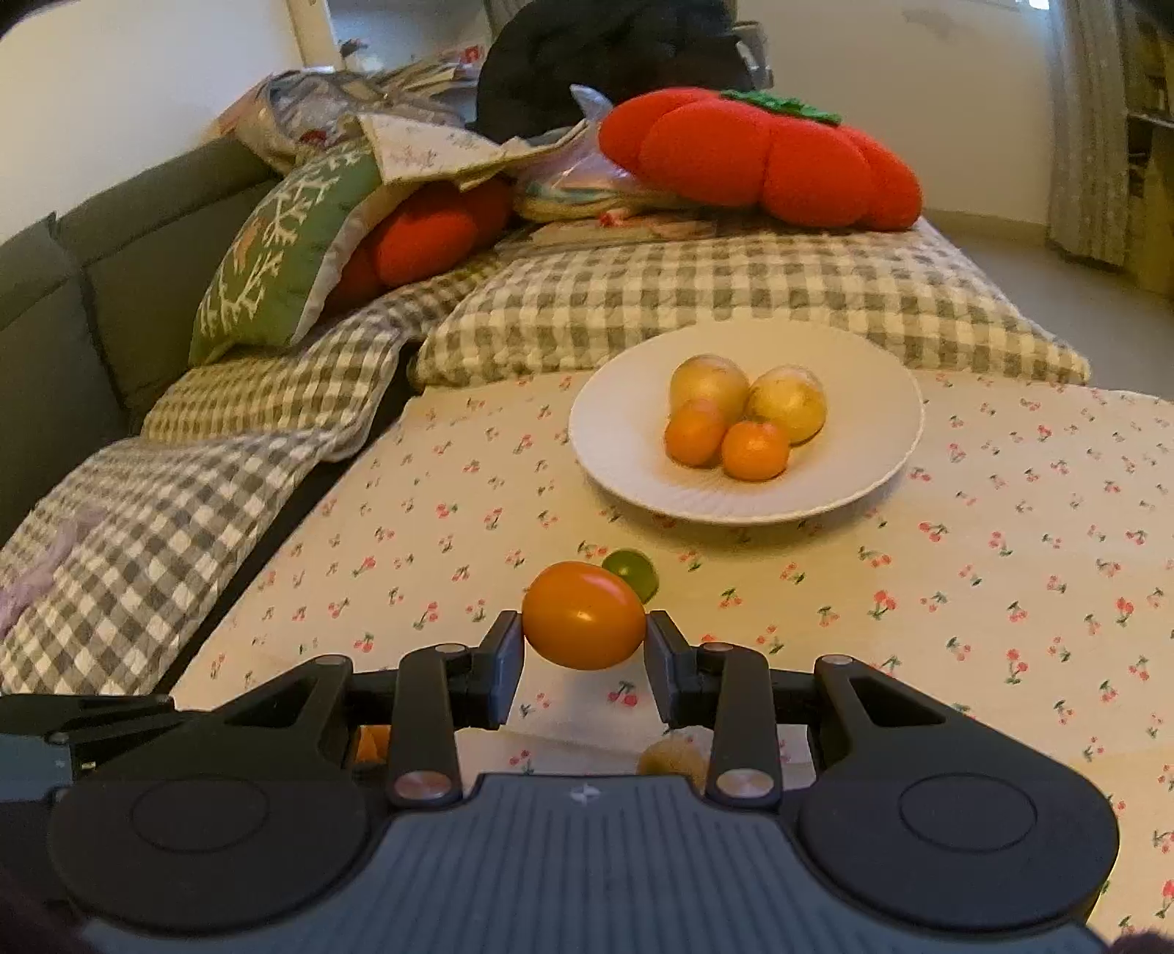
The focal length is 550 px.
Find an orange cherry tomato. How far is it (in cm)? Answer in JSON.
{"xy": [580, 614], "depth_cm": 13.8}
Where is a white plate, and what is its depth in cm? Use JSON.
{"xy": [870, 435], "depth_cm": 27.8}
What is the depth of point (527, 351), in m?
0.47
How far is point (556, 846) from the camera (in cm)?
4.7
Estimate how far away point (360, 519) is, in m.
0.38
